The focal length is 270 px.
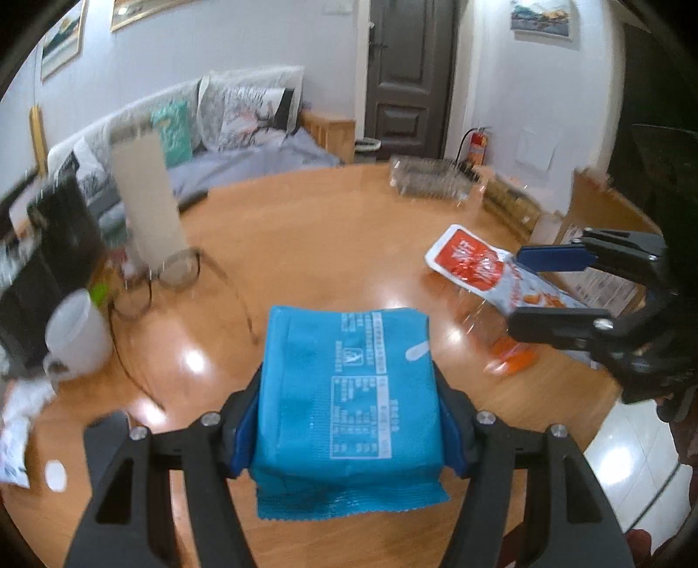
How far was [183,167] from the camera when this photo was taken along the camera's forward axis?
100.9cm

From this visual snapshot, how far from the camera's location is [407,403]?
3.46 inches

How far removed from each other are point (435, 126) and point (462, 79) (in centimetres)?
54.2

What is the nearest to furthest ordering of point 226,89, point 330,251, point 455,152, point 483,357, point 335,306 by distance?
1. point 483,357
2. point 335,306
3. point 330,251
4. point 226,89
5. point 455,152

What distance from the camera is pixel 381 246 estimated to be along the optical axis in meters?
0.354

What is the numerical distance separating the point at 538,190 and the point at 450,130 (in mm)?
974

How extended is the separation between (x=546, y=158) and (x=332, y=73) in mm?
1579

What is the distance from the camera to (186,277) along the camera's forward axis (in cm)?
29.0

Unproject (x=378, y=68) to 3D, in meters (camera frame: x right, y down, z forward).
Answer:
(0.225, -1.714, 1.463)

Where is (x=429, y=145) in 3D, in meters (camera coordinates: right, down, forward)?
(0.744, -1.380, 2.090)

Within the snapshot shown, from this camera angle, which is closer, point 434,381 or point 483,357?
point 434,381

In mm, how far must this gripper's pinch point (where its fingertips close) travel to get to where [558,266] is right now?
158

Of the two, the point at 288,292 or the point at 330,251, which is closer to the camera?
the point at 288,292

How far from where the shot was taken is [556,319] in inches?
3.84

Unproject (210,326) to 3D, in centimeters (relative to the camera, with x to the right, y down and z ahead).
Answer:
(-14.1, 3.1, 24.6)

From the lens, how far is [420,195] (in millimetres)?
483

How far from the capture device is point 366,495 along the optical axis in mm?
74

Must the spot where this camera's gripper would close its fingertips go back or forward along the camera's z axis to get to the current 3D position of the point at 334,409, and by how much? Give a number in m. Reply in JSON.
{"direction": "back", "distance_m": 0.044}

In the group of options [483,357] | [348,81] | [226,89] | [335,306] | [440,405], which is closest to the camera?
[440,405]

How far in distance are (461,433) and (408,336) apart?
0.151 ft

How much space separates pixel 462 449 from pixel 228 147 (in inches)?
60.89

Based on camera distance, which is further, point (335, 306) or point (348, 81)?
point (348, 81)

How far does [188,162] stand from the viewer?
3.525ft

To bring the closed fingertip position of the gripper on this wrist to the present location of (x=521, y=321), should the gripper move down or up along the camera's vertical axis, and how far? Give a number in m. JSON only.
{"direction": "up", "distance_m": 0.023}

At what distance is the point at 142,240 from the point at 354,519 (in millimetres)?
341

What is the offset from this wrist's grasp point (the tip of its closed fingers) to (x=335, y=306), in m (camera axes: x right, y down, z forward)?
(-0.013, -0.025, 0.143)

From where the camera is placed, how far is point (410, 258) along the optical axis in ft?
1.103
